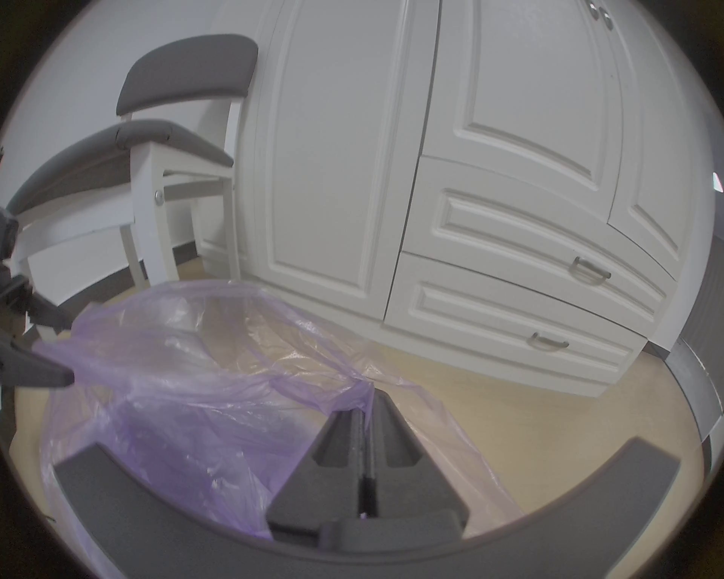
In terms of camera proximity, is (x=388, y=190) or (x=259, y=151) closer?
(x=388, y=190)

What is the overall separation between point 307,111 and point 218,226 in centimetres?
46.6

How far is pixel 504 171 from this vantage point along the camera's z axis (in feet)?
0.834

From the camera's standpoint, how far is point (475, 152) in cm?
26.0

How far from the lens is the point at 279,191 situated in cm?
42.0

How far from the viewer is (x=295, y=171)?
0.385 meters

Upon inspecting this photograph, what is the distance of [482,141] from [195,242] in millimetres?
962

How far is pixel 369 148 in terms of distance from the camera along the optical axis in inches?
12.49

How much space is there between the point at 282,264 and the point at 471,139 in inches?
20.26

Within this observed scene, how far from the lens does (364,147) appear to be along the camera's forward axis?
1.046 ft

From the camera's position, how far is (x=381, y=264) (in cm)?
41.2

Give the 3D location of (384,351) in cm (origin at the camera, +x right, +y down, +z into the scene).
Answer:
(6.1, 16.1, 50.2)

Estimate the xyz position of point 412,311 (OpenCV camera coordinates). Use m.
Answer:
(0.114, 0.048, 0.434)

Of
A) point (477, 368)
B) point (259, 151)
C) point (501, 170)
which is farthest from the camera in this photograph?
point (477, 368)

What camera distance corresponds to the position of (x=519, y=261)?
1.000 feet

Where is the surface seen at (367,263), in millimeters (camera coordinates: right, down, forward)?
(12, -57, 424)

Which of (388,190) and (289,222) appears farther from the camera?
(289,222)

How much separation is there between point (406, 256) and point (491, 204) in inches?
7.36

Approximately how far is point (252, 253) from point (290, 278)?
152 millimetres

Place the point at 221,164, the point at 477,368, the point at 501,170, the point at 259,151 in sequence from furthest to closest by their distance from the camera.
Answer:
the point at 477,368
the point at 259,151
the point at 221,164
the point at 501,170

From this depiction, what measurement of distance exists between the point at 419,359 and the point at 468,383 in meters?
0.142

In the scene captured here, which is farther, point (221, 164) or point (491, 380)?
point (491, 380)

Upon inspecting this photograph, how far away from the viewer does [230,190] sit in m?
0.394
